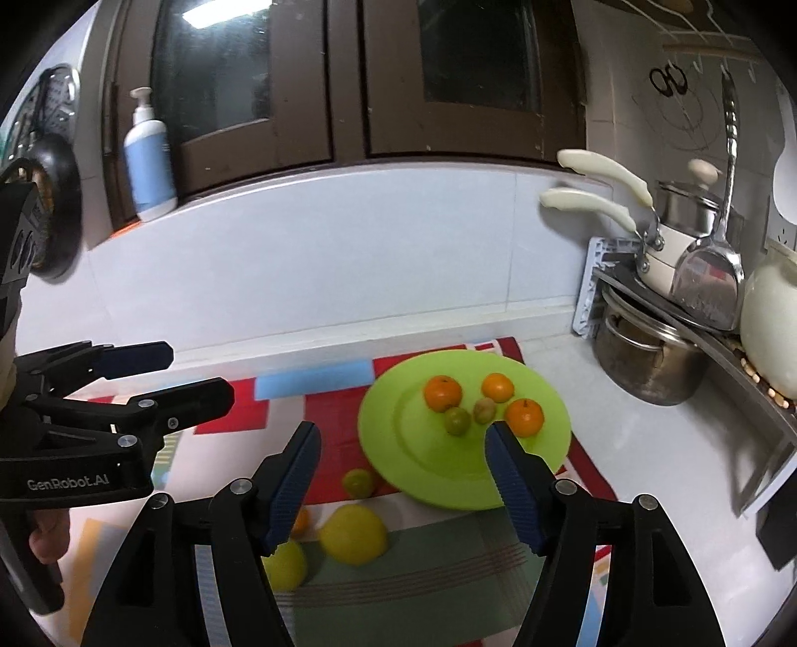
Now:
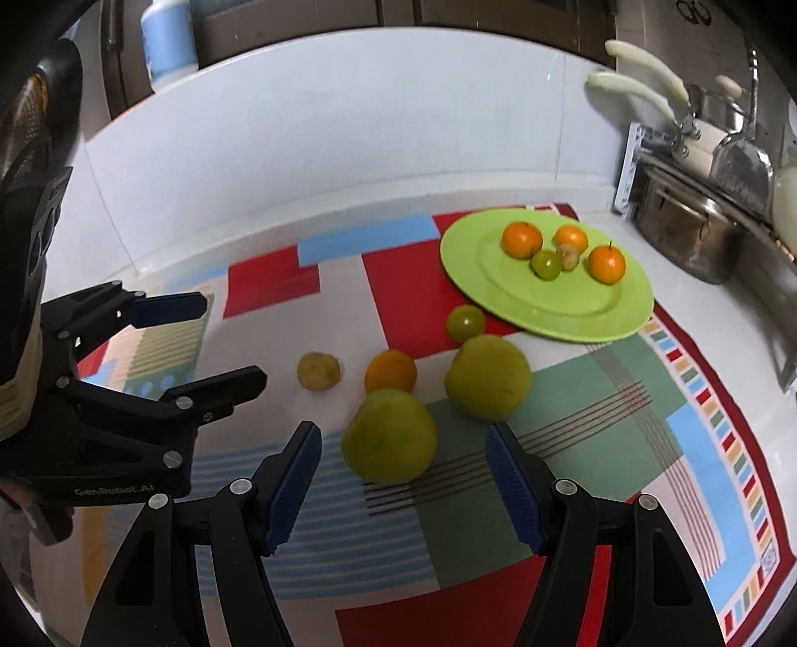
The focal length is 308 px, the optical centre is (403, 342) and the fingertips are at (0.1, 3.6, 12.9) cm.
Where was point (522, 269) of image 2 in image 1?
[435, 423]
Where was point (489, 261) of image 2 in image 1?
[408, 413]
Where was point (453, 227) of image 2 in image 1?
[384, 376]
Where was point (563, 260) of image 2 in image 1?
[477, 414]
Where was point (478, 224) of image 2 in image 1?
[409, 372]
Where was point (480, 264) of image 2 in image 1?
[395, 417]
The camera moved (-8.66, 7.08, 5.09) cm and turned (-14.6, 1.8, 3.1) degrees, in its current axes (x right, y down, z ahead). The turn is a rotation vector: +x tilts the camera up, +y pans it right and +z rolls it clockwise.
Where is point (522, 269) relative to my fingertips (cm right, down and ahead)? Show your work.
Same point in image 1: (435, 423)
Lens distortion: too large to triangulate
Depth by eye ≈ 27.6 cm
Right of the camera ≈ 11.6 cm
Down from the camera ≈ -7.1 cm
Offset = (right, down, depth) - fingertips = (11.6, -7.1, 27.6) - (0.1, 3.6, 12.9) = (11.5, -10.7, 14.7) cm
Between the fingers? no
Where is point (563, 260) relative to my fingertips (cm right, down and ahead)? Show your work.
Same point in image 1: (477, 414)
Lens distortion: too large to triangulate
Depth by eye ≈ 25.7 cm
Right of the camera ≈ 15.2 cm
Down from the camera ≈ -7.8 cm
Offset = (right, down, depth) - fingertips = (15.2, -7.8, 25.7) - (0.1, 3.6, 12.9) = (15.1, -11.4, 12.8) cm
Between the fingers? no
